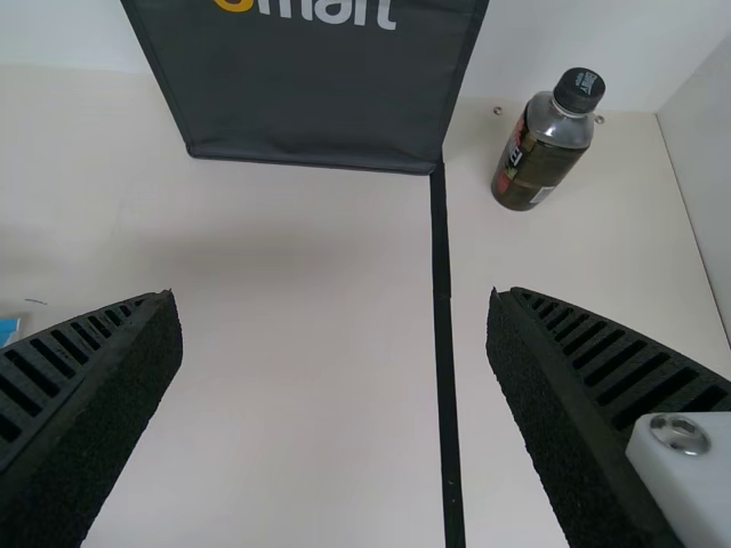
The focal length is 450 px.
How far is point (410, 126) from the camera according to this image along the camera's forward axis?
48.1cm

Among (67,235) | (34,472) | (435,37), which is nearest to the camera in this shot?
(34,472)

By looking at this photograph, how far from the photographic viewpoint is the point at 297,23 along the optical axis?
37.8cm

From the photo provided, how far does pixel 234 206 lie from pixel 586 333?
46.7 centimetres

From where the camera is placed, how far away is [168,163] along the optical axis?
525 mm

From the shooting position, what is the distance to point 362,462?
0.399 metres

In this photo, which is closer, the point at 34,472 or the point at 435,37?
the point at 34,472

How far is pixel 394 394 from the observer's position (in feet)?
1.400

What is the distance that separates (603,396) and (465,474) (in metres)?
0.365

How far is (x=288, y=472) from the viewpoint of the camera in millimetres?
392

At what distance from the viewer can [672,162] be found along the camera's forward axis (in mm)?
578

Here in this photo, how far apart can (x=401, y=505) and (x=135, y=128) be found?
0.516m

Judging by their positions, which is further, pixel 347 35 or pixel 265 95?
pixel 265 95

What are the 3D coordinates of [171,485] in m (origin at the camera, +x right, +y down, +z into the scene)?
(-0.166, 0.182, 0.380)

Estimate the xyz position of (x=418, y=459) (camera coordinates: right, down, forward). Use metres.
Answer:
(0.047, 0.168, 0.403)

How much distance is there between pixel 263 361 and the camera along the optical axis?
1.417 ft

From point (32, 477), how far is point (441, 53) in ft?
1.384

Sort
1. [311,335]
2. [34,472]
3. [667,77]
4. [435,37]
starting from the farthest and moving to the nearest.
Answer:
[667,77], [311,335], [435,37], [34,472]

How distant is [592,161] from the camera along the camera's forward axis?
0.571 metres

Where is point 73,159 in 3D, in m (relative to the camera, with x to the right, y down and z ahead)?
(-0.342, -0.134, 0.519)

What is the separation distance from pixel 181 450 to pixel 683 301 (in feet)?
1.766

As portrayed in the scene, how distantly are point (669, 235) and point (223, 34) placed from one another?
20.91 inches

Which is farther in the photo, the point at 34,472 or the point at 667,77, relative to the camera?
the point at 667,77
